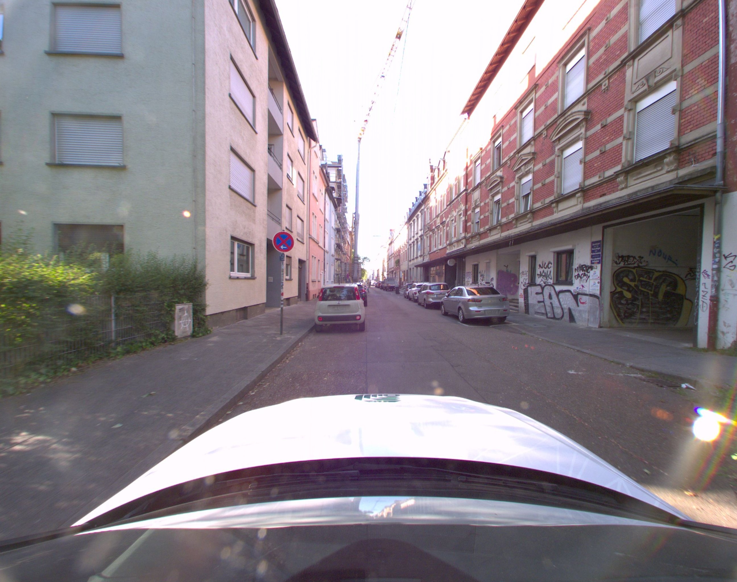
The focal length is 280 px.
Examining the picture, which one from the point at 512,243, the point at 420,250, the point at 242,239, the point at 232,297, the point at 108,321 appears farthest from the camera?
the point at 420,250

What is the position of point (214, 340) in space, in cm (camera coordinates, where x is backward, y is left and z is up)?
(-665, 383, -120)

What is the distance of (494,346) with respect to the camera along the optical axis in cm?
689

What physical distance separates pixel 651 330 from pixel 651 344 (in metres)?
2.26

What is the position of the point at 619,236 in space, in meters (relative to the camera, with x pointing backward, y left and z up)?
(-8.99, -8.00, 1.72)

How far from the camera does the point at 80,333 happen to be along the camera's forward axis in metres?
4.20

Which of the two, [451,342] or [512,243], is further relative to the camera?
[512,243]

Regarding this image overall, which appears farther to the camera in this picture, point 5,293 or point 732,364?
point 732,364

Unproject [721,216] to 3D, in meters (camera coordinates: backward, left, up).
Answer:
(-6.02, -7.59, 1.57)

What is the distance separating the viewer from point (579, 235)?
996 cm

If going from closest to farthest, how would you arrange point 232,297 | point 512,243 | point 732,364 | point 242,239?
point 732,364
point 232,297
point 242,239
point 512,243

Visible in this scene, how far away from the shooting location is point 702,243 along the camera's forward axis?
20.8ft

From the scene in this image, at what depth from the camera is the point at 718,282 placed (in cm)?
605

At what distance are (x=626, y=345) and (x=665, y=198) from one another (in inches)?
138

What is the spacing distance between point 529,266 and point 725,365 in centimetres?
832

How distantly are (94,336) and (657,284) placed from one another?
48.1 feet

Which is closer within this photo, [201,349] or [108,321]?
[108,321]

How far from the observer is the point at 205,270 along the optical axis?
7333mm

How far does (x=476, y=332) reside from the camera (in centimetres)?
887

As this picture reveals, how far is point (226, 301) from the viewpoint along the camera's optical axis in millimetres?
8424

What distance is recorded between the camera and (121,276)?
4.97 metres

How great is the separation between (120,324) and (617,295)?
13.3 m

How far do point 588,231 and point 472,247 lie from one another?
722cm
